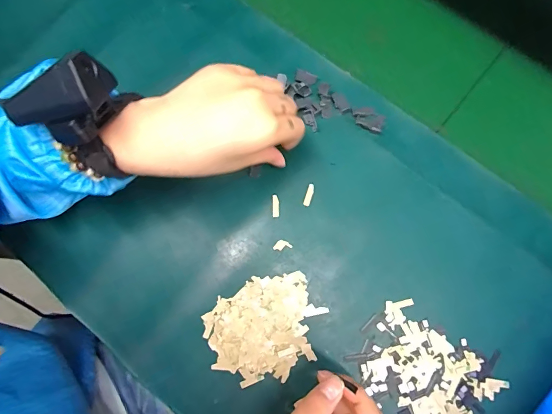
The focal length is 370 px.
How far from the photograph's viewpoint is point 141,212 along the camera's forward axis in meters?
0.371

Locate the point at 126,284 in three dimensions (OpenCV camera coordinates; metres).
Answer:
(-0.144, 0.075, 0.356)

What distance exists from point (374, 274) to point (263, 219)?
117mm

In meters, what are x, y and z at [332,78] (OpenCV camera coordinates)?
(0.059, -0.133, 0.381)

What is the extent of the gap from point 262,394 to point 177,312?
107 millimetres

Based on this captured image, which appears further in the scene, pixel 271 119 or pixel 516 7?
pixel 516 7

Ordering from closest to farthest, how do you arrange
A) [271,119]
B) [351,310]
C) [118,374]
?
[271,119] < [351,310] < [118,374]

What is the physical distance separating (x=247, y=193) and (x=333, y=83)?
0.471ft

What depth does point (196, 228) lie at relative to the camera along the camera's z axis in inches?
14.27

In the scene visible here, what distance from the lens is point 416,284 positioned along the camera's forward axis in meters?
0.339

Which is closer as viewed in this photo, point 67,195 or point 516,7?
point 67,195

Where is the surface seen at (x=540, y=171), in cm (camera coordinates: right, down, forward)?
(26.1, -3.5, 36.3)

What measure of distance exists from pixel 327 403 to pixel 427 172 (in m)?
0.230

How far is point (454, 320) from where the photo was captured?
13.02 inches

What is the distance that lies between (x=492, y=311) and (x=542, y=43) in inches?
13.99

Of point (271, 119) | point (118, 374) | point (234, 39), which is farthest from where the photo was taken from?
point (118, 374)

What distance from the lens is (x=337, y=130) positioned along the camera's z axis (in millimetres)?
373

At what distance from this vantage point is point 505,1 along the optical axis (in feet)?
1.574

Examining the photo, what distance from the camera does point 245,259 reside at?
35.1 centimetres

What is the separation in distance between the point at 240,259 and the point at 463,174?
0.234 meters

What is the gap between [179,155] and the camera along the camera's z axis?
10.49 inches

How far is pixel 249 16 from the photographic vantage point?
1.342 feet
